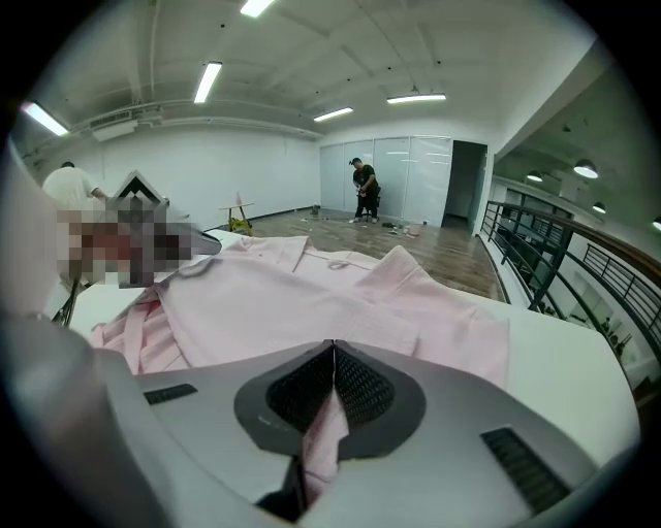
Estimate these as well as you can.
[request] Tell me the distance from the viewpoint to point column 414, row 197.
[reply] The depth is 3.90 meters.
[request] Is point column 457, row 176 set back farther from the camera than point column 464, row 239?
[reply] yes
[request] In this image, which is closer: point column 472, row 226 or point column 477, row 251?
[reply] Point column 477, row 251 is the nearer one.
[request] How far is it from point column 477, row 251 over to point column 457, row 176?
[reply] I'd say 3.10 meters.
